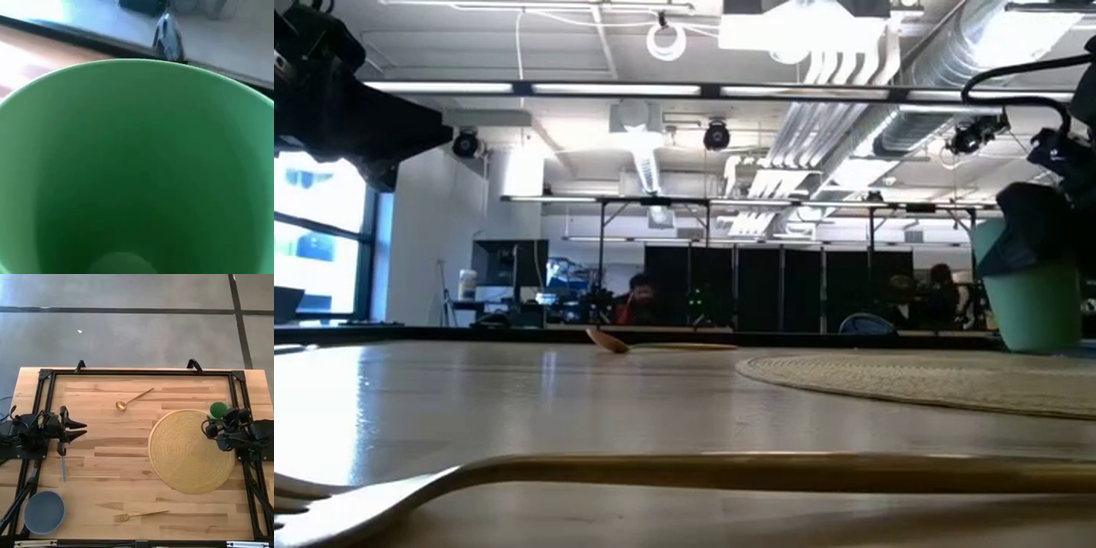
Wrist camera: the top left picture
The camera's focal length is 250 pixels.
How far must I translate sideways so my jaws align with the cup near (148, 167)? [inches] Just the number. Use signs: + is right. 0.3
Tell me the distance from the camera to the cup near (148, 167). [inches] Just the number. 4.3
